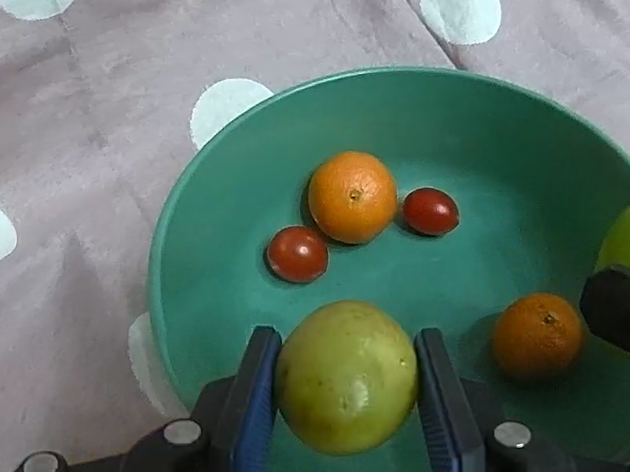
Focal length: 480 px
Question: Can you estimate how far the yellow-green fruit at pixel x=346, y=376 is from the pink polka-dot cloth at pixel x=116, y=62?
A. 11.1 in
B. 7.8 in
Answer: A.

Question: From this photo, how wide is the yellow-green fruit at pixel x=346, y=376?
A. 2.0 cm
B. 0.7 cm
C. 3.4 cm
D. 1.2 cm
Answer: C.

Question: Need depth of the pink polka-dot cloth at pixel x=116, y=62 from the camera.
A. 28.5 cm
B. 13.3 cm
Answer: A.

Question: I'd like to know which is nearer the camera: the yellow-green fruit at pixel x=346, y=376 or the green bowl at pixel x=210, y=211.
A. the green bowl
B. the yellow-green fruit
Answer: B.

